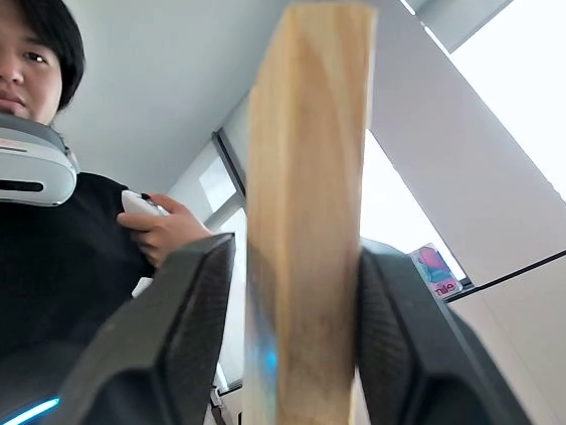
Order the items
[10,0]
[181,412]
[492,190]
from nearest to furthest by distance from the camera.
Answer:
1. [181,412]
2. [10,0]
3. [492,190]

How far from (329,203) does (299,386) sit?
0.048 meters

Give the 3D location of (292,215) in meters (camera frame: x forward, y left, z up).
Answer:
(0.076, -0.002, -0.001)

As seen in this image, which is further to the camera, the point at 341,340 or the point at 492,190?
the point at 492,190

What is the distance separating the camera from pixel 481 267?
1522mm

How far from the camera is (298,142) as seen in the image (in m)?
0.076

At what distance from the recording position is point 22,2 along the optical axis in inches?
15.51

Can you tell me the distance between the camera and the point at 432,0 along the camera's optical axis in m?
1.742

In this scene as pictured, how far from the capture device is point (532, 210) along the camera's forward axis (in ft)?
4.664

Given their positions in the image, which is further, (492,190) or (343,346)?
(492,190)

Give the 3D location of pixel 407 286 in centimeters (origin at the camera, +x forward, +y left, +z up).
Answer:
(6.6, -2.7, -1.6)

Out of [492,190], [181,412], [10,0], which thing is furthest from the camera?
[492,190]

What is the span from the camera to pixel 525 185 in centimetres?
144.8

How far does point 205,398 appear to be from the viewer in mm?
73

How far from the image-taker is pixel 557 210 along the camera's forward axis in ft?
4.493

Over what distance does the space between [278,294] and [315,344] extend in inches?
0.62

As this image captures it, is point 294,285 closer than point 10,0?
Yes

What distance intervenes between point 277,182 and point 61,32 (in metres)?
0.526

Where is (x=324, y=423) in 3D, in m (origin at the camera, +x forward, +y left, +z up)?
(0.078, -0.011, -0.056)

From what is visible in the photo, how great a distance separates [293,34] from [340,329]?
0.239 ft

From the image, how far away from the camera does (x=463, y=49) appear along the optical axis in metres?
1.707

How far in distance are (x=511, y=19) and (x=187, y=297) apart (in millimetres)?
2153

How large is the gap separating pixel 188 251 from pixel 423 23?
214.5 cm
